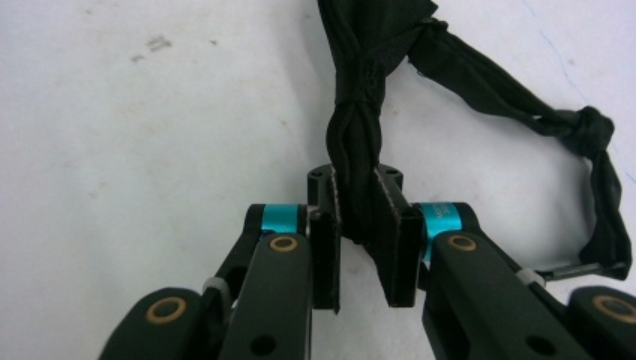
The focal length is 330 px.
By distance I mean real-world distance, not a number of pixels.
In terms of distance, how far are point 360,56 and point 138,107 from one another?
0.275ft

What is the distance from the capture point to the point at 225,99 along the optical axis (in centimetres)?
12.2

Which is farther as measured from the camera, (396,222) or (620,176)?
(620,176)

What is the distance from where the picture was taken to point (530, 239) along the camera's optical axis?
117mm

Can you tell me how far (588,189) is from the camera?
120mm

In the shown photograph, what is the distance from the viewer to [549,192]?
11.9 cm

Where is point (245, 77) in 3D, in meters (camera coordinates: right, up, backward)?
(-0.028, 0.039, -0.123)

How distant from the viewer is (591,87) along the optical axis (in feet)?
0.414

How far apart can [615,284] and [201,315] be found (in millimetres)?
130

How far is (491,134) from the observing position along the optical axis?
0.122m

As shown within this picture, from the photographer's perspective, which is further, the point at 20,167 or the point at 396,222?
the point at 20,167

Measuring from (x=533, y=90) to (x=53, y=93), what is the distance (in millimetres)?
182

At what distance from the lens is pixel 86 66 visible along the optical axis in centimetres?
12.2

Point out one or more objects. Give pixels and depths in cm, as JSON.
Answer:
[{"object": "black strap", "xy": [359, 143], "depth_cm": 8.8}]

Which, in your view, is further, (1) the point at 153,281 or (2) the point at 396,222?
(1) the point at 153,281

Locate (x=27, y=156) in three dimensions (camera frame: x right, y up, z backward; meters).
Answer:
(-0.105, 0.008, -0.117)

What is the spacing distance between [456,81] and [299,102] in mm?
54

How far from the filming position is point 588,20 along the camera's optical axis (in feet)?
0.429
